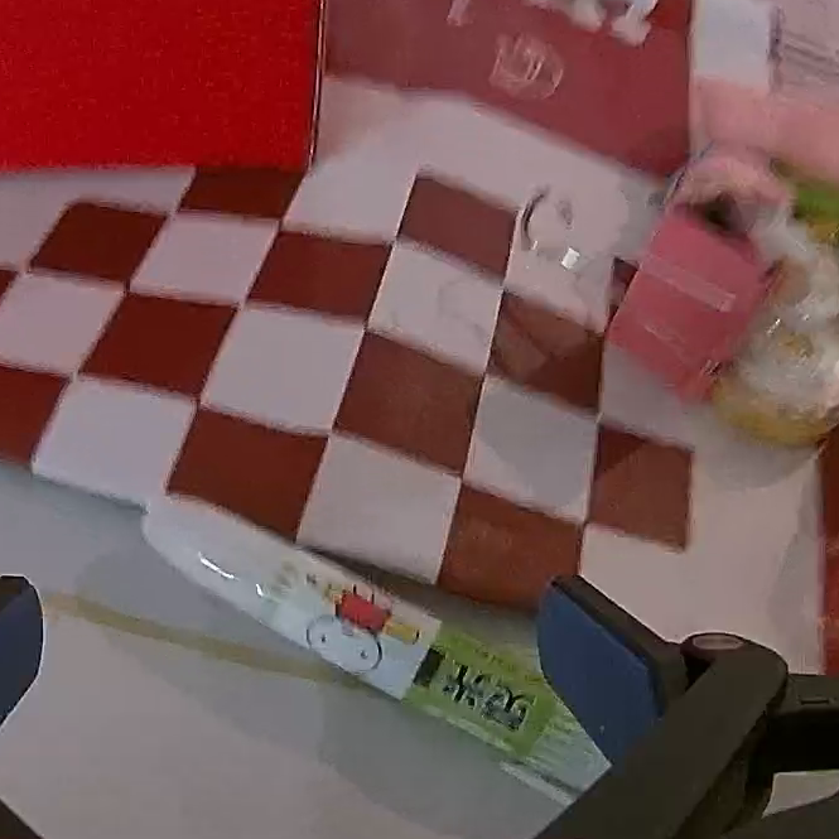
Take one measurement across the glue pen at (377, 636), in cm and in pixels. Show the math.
Actual size ≈ 1.7 cm
Endpoints: (354, 675), (399, 600)
Apparent size = sqrt((399 - 354)^2 + (675 - 600)^2) = 87 px
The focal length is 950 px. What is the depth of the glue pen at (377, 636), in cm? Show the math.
Depth = focal length * actual size / apparent size = 950 * 1.7 / 87 = 18.6 cm
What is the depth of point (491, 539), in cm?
20.7
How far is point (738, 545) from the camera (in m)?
0.213
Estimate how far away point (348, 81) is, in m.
0.307
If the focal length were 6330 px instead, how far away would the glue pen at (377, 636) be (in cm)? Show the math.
Depth = focal length * actual size / apparent size = 6330 * 1.7 / 87 = 123.7 cm
